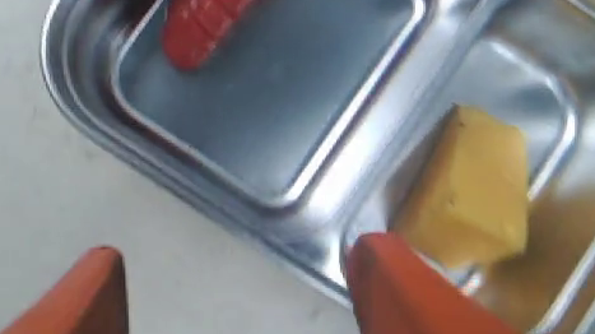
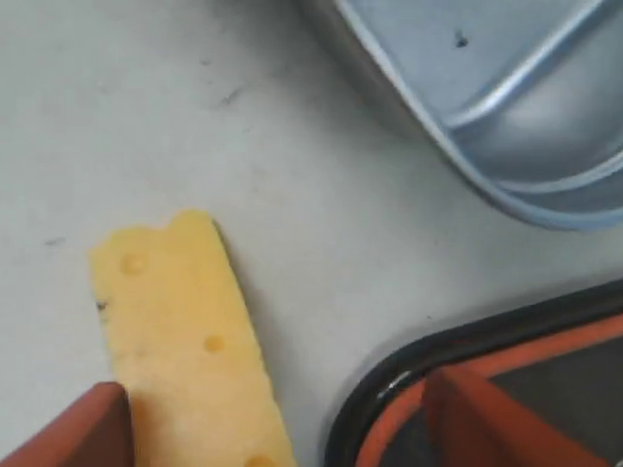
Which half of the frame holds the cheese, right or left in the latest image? Left
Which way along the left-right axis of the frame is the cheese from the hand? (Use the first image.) Right
